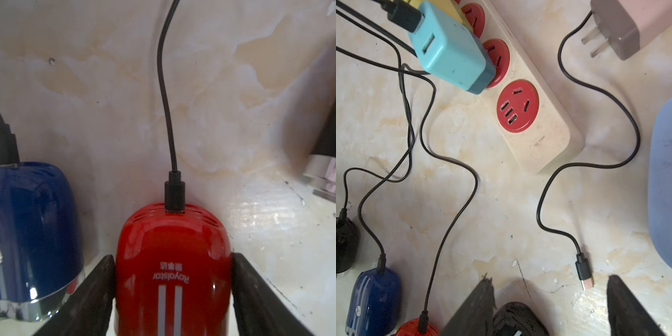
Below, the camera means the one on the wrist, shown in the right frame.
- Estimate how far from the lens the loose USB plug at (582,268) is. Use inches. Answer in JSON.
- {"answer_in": 5.8}
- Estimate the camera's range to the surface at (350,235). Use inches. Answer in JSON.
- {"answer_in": 13.0}
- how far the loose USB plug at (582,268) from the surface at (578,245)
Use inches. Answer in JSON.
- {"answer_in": 0.6}
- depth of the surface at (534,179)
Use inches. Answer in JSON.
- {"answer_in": 7.3}
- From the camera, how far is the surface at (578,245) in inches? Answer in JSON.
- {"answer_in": 6.0}
